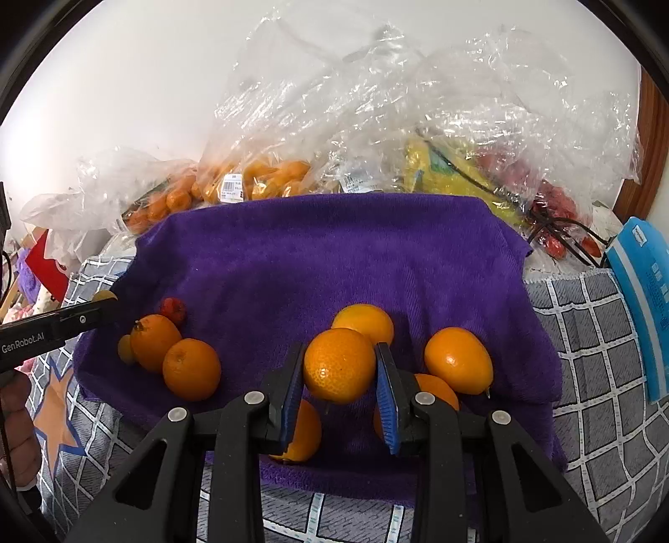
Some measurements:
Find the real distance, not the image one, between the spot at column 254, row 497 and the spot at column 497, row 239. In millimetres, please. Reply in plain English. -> About 195 mm apart.
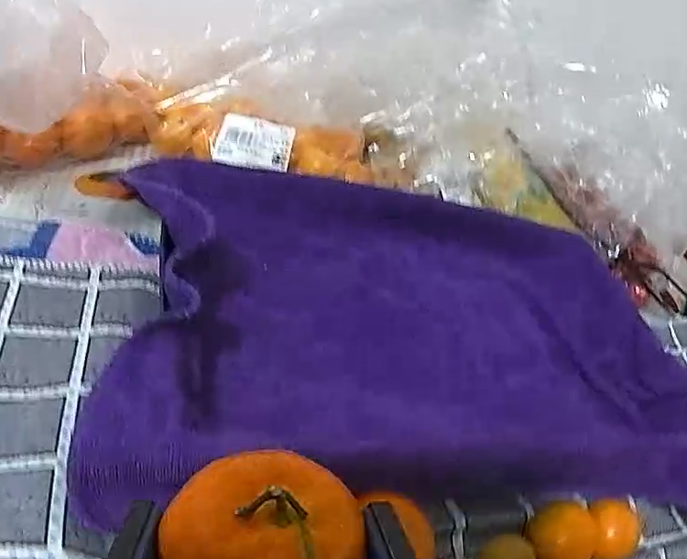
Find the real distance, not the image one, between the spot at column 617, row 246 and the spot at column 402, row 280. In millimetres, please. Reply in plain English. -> About 235 mm apart.
